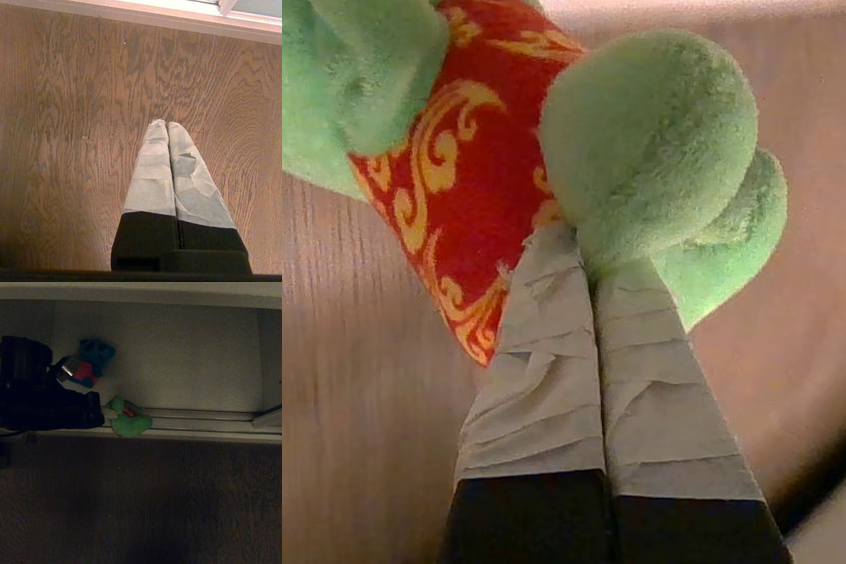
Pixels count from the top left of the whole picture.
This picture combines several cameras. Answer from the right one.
Tell me the distance from the camera to the spot at column 304, row 304. Use centimeters. Answer: 47.3
What's the z-distance of the spot at column 382, row 413 from the camera in centimeters? Answer: 57.8
Distance to the spot at column 413, row 353 exceeds distance to the spot at column 295, row 366 by how much in centimeters? Answer: 8.7
Depth check: is the spot at column 304, row 525 in front of the spot at column 819, row 80 from the camera's point of view? True or false? Answer: true
Give me the range from the camera to the spot at column 401, row 273. Use centimeters. Answer: 52.9
